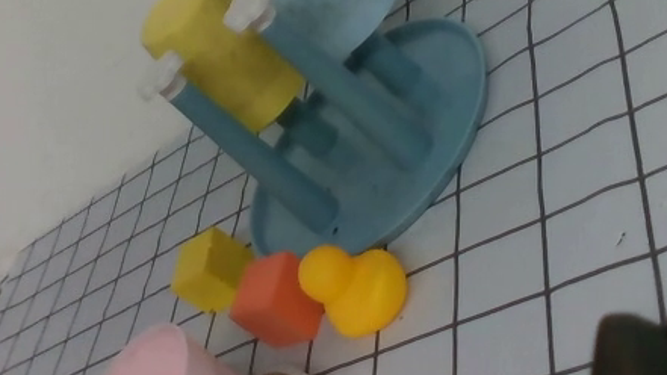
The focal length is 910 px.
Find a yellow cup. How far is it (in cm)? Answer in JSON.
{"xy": [230, 67], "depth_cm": 53.8}
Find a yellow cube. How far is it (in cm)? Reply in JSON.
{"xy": [210, 266], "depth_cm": 56.3}
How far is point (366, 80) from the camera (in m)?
0.514
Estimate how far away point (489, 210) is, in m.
0.417
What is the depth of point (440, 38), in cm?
51.9
